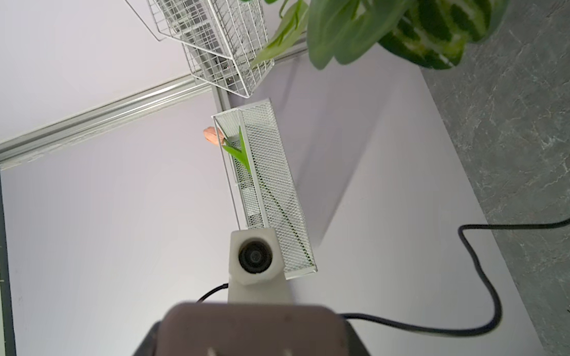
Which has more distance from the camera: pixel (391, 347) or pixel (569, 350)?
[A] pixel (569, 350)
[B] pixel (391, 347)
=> [B]
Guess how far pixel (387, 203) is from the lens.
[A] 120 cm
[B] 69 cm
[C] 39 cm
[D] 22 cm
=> [B]
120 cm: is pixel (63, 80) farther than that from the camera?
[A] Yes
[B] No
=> [B]
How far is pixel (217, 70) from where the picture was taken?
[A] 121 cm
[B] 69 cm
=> [B]
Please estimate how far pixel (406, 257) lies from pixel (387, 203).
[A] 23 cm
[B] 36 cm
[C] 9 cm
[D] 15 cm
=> [C]
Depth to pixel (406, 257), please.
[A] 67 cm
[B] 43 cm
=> [A]
